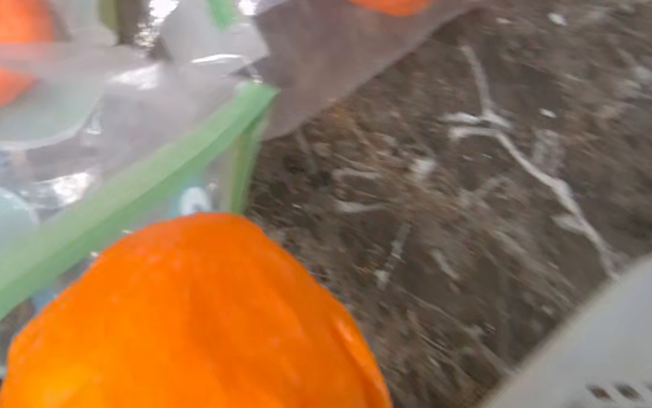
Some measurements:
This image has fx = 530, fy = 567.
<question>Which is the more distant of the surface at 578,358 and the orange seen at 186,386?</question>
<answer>surface at 578,358</answer>
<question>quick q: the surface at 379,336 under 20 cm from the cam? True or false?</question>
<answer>False</answer>
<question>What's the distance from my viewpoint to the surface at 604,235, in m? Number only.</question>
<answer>0.324</answer>
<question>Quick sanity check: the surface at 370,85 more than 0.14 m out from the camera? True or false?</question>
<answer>True</answer>
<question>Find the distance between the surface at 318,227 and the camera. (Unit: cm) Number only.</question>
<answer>29.1</answer>
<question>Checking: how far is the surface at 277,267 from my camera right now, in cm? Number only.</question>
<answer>9.1</answer>
